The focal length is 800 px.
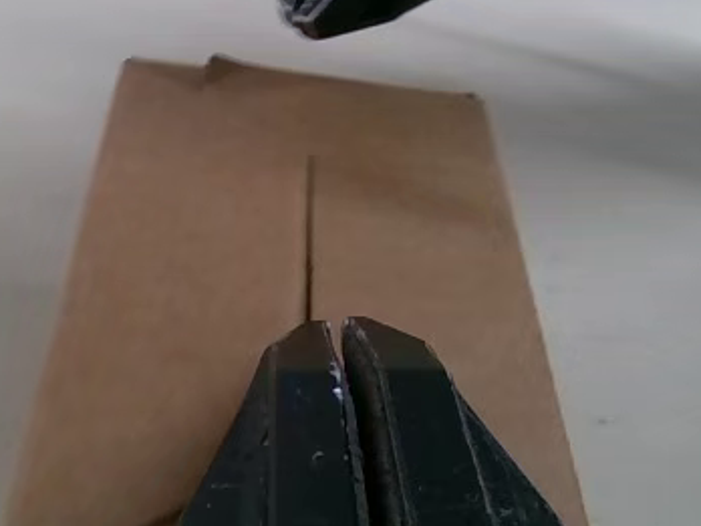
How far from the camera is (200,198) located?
0.12 meters

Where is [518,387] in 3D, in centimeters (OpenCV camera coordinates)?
(2.2, 1.7, 10.9)

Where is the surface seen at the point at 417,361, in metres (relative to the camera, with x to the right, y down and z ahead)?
(0.006, 0.009, 0.077)

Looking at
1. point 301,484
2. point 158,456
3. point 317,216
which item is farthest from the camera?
point 317,216

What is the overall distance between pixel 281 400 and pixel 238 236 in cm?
4.9

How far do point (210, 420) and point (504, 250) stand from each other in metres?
0.06

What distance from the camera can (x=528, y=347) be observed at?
0.12 metres

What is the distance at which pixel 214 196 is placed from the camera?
0.12 meters

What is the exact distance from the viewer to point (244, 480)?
65 millimetres

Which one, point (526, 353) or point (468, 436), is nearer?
point (468, 436)

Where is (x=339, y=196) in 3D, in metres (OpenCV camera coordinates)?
(-0.002, -0.010, 0.127)

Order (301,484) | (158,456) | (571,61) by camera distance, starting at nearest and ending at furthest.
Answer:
(301,484) < (158,456) < (571,61)

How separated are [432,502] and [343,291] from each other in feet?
0.18

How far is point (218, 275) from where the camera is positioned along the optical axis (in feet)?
0.36

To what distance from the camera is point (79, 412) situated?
9.1 cm

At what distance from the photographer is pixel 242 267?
11.3 cm

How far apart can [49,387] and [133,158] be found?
45mm

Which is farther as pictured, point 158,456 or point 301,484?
point 158,456

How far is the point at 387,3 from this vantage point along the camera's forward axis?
13.3cm

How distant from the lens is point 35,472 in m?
0.09

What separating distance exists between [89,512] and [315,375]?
0.03m

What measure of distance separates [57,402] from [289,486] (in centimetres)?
4.2

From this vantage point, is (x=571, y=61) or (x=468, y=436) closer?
(x=468, y=436)
